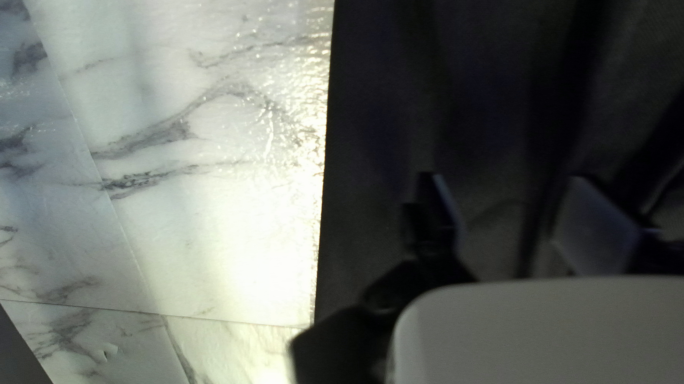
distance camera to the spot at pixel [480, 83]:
5.8 in.
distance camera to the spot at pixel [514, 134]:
5.9 in.
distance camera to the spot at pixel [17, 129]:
8.8 in.
